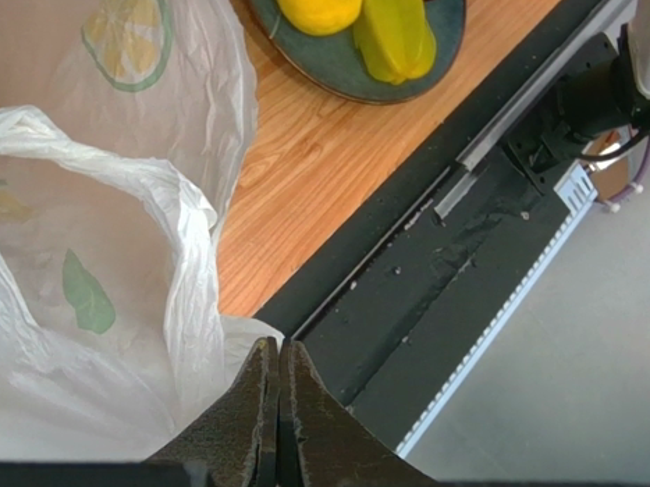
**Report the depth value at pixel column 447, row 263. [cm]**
about 51.5cm

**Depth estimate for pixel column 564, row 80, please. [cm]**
about 60.1cm

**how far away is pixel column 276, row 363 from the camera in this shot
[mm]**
about 124mm

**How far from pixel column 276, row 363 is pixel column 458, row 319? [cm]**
about 40.8cm

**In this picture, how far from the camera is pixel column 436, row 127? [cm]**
about 53.6cm

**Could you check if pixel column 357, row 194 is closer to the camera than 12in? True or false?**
false

